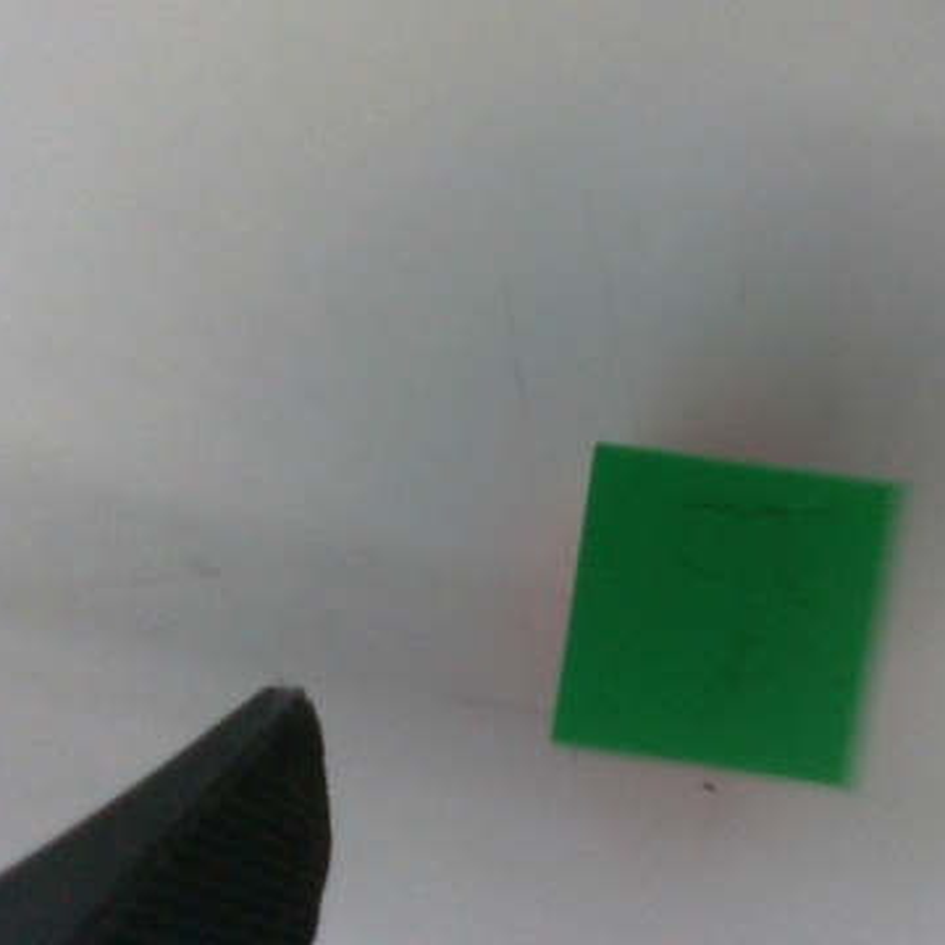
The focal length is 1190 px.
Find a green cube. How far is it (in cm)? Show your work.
Pixel: (725, 610)
Opposite edges: (703, 765), (748, 466)
Apparent size = sqrt((748 - 703)^2 + (765 - 466)^2) = 302 px
Actual size ≈ 4.9 cm
Depth = focal length * actual size / apparent size = 1190 * 4.9 / 302 = 19.3 cm
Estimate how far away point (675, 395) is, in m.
0.290
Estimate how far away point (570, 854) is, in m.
0.283
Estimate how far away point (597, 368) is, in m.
0.290
